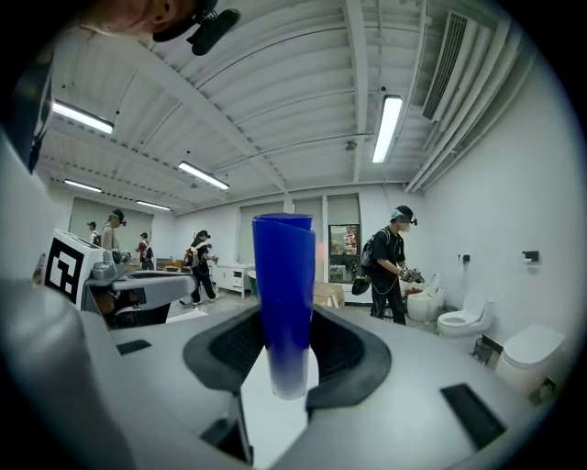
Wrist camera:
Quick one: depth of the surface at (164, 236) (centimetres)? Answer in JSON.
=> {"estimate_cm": 451.0}
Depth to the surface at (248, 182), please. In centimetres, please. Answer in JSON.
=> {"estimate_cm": 324.6}
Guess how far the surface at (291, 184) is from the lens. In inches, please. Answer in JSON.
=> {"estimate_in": 129.0}
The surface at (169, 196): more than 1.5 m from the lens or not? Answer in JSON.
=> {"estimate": true}
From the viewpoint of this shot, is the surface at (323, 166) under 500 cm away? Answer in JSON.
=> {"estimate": true}
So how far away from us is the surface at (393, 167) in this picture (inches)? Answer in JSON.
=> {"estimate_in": 88.8}
